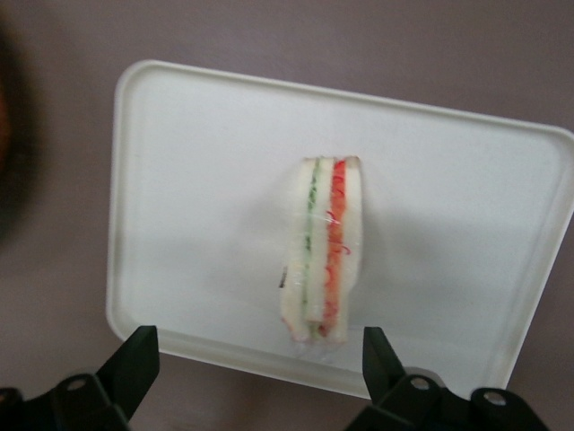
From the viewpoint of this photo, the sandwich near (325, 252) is 0.24 m away.
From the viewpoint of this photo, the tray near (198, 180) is 0.31 m away.
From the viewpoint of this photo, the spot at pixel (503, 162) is 0.28 m away.
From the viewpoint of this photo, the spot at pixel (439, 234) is 0.29 m away.
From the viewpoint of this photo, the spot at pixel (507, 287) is 0.30 m away.
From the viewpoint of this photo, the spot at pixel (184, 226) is 0.32 m away.
